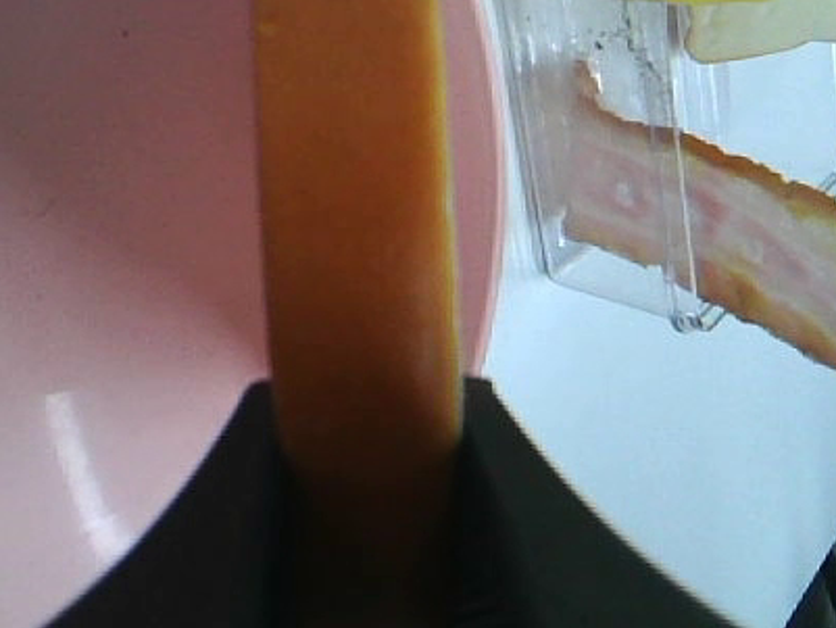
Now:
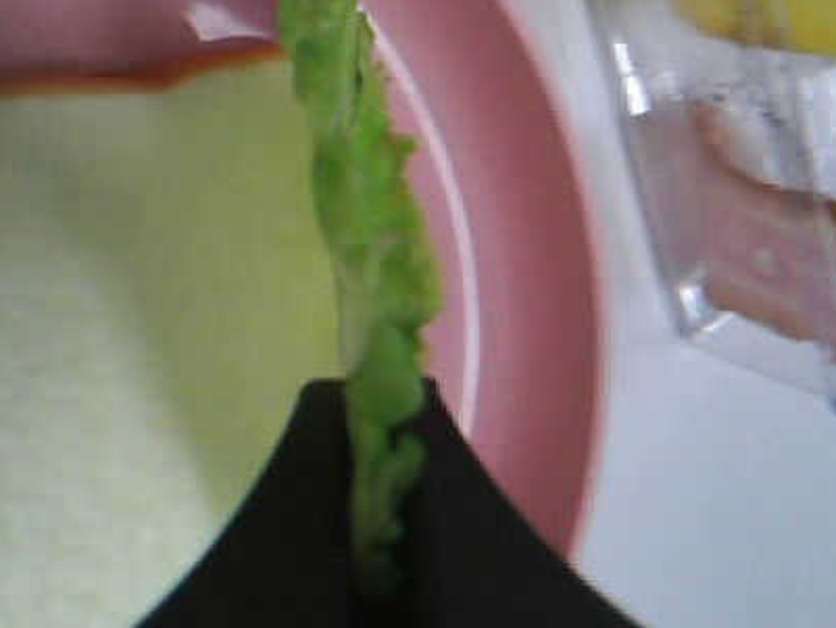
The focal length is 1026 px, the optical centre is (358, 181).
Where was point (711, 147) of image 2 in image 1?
[584, 96]
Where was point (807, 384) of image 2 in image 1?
[652, 306]
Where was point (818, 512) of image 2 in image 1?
[637, 451]
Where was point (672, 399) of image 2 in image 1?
[531, 327]
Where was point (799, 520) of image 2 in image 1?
[622, 456]
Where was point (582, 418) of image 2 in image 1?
[478, 301]
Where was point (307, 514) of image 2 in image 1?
on the gripper
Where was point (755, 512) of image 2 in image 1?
[589, 442]
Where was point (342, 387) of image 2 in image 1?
on the gripper
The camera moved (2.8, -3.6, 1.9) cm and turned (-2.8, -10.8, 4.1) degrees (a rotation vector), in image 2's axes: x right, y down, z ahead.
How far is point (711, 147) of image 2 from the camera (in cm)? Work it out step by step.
In image 1: (584, 96)
Lens distortion: small
With the camera's turn undone = (584, 96) rotated by (2.8, 10.8, -4.1) degrees = (791, 14)
Disparity in y = 14 - 147 = -133 px
Pixels from centre = 14 - 181 = -167 px
Depth = (focal length · move down - pixels from centre · move ahead) / disparity = (1026 · (-3.6) - (-167) · 1.9) / (-133) = (-3693.6 - (-317.3)) / (-133) = -3376.3 / (-133) = 25.4 cm
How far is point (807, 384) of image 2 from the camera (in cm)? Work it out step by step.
In image 1: (652, 306)
Lens distortion: small
With the camera's turn undone = (652, 306) rotated by (2.8, 10.8, -4.1) degrees = (881, 233)
Disparity in y = 233 - 384 = -151 px
Pixels from centre = 233 - 181 = 52 px
Depth = (focal length · move down - pixels from centre · move ahead) / disparity = (1026 · (-3.6) - 52 · 1.9) / (-151) = (-3693.6 - 98.8) / (-151) = -3792.4 / (-151) = 25.1 cm
